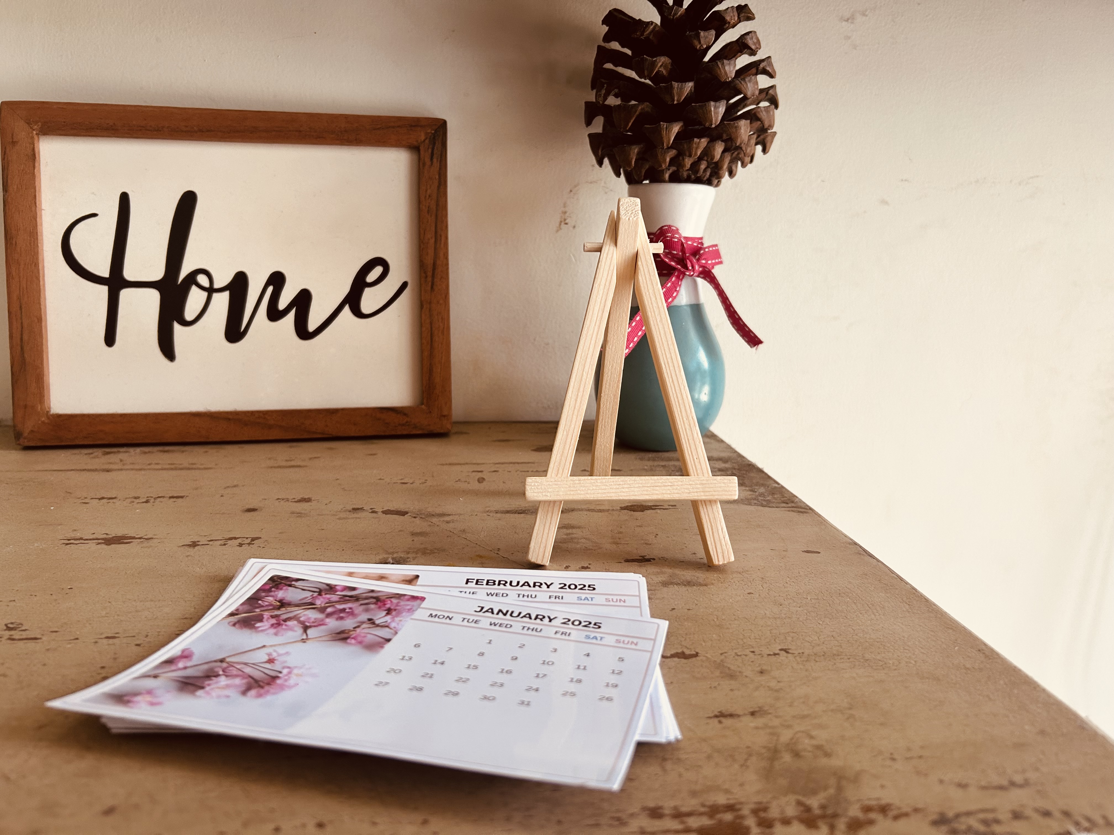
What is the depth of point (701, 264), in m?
0.414
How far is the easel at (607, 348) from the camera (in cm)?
32.9
